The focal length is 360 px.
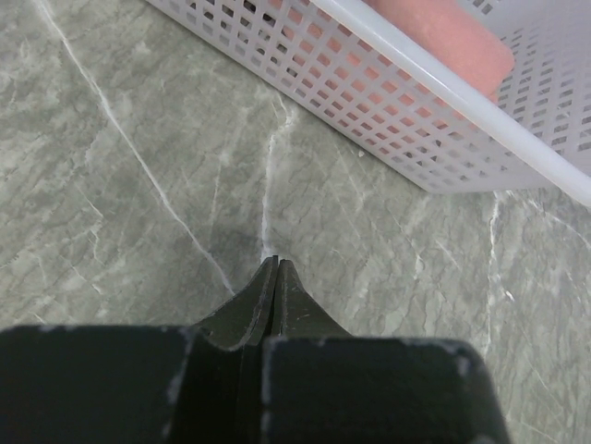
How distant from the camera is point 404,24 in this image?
0.655 ft

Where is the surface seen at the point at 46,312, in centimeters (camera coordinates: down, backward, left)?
(3.9, -15.9, 11.0)

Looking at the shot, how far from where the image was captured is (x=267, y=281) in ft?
0.373

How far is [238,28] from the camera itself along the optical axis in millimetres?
188

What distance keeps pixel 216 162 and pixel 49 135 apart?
0.083m

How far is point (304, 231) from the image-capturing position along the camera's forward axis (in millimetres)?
217

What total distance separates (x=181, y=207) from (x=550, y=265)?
29.0 cm

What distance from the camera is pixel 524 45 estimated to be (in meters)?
0.283

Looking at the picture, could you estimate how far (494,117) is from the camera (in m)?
0.141

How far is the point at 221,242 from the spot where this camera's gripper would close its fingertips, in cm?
5.8

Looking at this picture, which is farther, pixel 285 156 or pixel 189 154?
pixel 285 156

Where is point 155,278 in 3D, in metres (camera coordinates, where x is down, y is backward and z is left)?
(0.027, -0.179, 0.069)

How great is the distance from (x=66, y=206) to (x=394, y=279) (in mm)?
189

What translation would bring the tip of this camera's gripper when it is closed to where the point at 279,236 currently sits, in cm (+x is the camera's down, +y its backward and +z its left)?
(-1.1, -6.1, 0.3)

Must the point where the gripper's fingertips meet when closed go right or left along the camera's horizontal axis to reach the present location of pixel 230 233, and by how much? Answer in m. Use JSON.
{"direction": "left", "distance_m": 0.029}

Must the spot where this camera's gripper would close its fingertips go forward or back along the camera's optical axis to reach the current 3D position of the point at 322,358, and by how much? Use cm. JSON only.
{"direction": "back", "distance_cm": 11.7}

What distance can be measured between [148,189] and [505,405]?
0.863 feet

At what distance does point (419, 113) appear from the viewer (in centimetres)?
17.4

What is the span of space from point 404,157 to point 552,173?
0.085 m

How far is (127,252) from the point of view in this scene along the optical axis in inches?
6.99

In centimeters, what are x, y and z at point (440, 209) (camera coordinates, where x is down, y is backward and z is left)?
(-1.1, -26.2, -10.7)

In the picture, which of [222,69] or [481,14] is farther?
[481,14]

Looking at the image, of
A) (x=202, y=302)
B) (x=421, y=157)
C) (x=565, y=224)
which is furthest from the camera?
(x=565, y=224)

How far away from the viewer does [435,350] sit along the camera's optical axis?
0.107 feet

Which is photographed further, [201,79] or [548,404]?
[548,404]

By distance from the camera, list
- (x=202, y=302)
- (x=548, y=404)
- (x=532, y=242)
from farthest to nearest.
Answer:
(x=532, y=242) → (x=548, y=404) → (x=202, y=302)

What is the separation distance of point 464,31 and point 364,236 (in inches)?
5.19
